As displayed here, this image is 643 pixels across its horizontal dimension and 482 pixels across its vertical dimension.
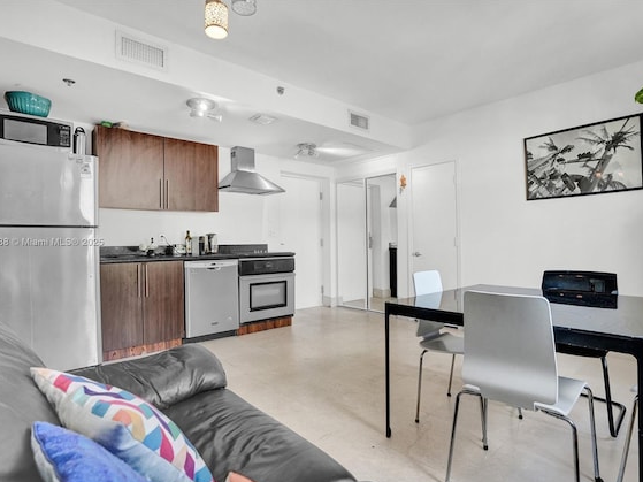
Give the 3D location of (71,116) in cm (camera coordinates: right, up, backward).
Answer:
(-247, 123, -355)

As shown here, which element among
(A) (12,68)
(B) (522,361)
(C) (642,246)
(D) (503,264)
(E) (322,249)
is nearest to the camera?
(B) (522,361)

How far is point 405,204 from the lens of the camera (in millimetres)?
5059

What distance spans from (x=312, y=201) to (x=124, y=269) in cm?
323

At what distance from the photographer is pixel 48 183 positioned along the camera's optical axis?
2.71 metres

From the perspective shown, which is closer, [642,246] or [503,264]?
[642,246]

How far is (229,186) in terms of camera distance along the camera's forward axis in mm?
4412

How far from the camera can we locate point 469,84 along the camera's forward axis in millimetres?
3643

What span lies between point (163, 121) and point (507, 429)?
3937mm

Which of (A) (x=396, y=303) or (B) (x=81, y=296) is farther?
(B) (x=81, y=296)

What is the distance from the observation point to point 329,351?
11.7 ft

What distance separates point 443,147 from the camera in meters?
4.62

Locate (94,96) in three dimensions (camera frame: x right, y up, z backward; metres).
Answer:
(-1.92, 1.23, -3.04)

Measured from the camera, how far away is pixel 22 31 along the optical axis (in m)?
2.23

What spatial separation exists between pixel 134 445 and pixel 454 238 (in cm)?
434

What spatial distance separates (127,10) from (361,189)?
446 cm

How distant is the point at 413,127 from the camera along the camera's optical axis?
499 centimetres

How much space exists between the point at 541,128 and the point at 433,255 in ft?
6.19

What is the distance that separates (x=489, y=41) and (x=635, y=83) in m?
1.54

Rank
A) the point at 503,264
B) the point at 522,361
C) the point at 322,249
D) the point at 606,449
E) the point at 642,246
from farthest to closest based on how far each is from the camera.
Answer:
the point at 322,249 → the point at 503,264 → the point at 642,246 → the point at 606,449 → the point at 522,361

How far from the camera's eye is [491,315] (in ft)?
4.92

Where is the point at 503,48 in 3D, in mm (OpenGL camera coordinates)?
(1523, 1607, -2969)

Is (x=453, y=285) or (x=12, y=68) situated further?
(x=453, y=285)
